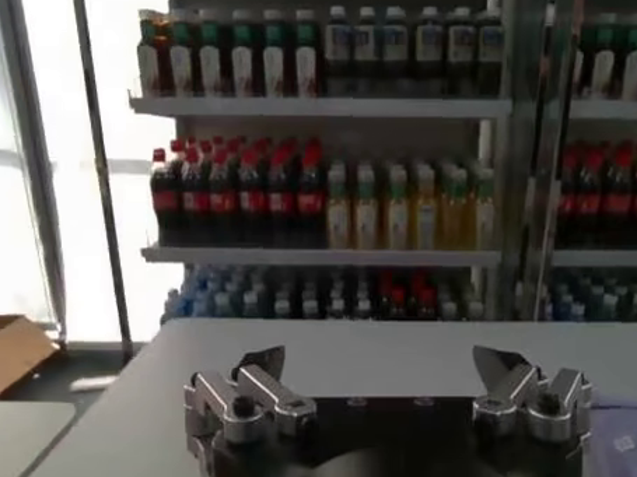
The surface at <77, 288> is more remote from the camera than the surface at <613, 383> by 60.4 inches.
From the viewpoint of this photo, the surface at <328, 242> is 45.9 inches away.
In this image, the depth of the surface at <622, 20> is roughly 40.2 inches.
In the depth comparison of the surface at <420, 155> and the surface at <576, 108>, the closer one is the surface at <576, 108>.
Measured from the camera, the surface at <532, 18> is 41.3 inches away.
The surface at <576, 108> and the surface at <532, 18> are 9.3 inches apart.
